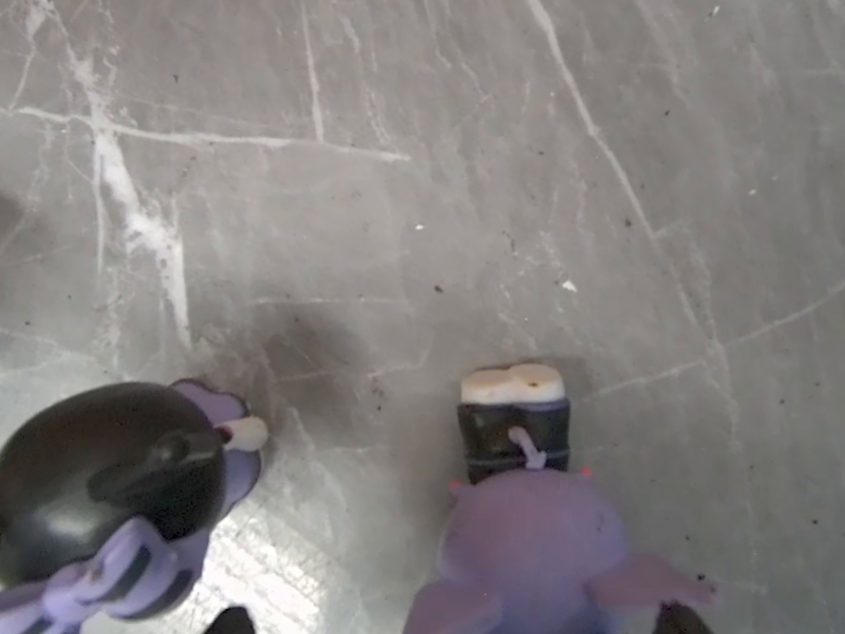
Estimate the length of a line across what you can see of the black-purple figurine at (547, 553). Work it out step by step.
True size ~ 4.6 cm
Edge pixels: (447, 526), (710, 599)
Size in the image = sqrt((710 - 447)**2 + (599 - 526)**2) = 273 px
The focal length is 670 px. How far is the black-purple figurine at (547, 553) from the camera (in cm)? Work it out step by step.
Distance = focal length * true size / size in the image = 670 * 4.6 / 273 = 11.3 cm
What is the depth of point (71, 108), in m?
0.158
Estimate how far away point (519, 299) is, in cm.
15.3
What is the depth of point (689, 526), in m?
0.148
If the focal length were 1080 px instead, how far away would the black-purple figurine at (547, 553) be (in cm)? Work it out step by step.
Distance = focal length * true size / size in the image = 1080 * 4.6 / 273 = 18.2 cm
